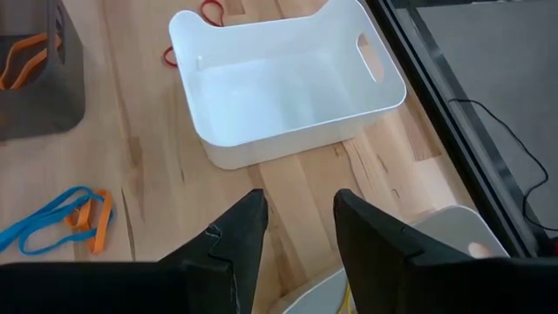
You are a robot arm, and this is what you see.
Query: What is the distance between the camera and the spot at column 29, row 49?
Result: 29.2 centimetres
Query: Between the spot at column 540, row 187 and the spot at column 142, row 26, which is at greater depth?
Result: The spot at column 540, row 187
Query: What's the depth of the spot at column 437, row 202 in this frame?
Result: 31.9 centimetres
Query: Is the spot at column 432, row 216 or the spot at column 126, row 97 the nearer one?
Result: The spot at column 432, row 216
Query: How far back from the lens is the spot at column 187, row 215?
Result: 26.6 centimetres
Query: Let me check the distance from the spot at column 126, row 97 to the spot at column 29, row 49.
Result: 10.9 centimetres
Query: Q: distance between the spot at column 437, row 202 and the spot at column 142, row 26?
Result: 39.8 centimetres
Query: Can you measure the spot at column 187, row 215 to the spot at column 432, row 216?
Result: 21.5 centimetres
